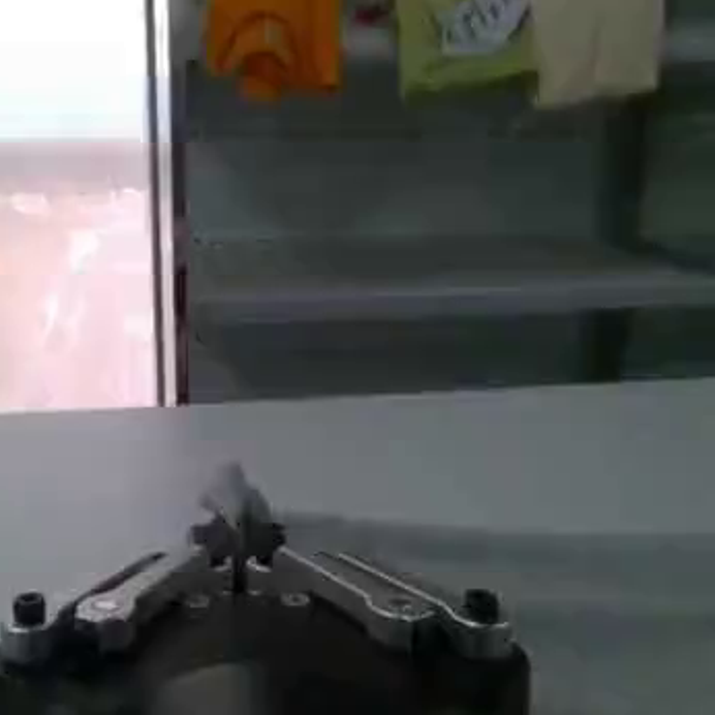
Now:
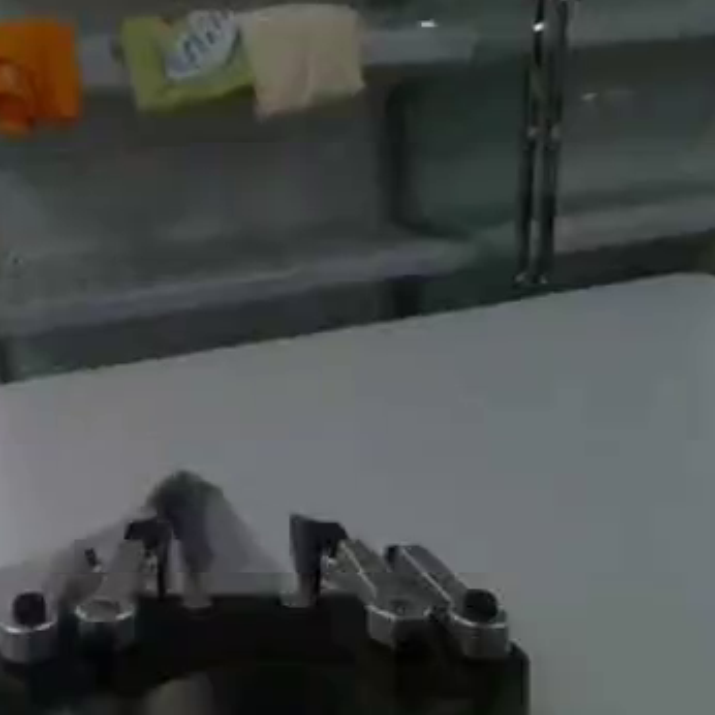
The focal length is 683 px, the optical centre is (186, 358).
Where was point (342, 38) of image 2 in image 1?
[644, 23]
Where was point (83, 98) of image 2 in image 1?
[344, 67]
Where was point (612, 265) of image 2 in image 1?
out of view
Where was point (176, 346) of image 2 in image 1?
[350, 352]
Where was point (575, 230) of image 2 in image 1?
out of view
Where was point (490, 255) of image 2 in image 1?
out of view
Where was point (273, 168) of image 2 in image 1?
[485, 170]
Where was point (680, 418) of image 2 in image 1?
out of view
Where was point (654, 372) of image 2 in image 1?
out of view
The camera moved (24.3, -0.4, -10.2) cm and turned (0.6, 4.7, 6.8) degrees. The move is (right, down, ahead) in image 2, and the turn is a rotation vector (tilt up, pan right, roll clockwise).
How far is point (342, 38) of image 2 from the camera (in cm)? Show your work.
Match in image 1: (644, 23)
Lens distortion: small
With the camera's turn undone = (644, 23) rotated by (-0.6, -4.7, -6.8) degrees = (526, 1)
Shift in x = 526 - 342 = 184 px
Pixels from centre = 526 - 186 = 340 px
Depth = (focal length * move right - pixels from centre * move ahead) / shift = (683 * 24.3 - 340 * (-10.2)) / 184 = (16596.9 - (-3468)) / 184 = 20064.9 / 184 = 109.0 cm
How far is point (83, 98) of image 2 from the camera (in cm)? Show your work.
Match in image 1: (344, 67)
Lens distortion: small
With the camera's turn undone = (344, 67) rotated by (-0.6, -4.7, -6.8) degrees = (251, 66)
Shift in x = 251 - 83 = 168 px
Pixels from centre = 251 - 186 = 65 px
Depth = (focal length * move right - pixels from centre * move ahead) / shift = (683 * 24.3 - 65 * (-10.2)) / 168 = (16596.9 - (-663)) / 168 = 17259.9 / 168 = 102.7 cm
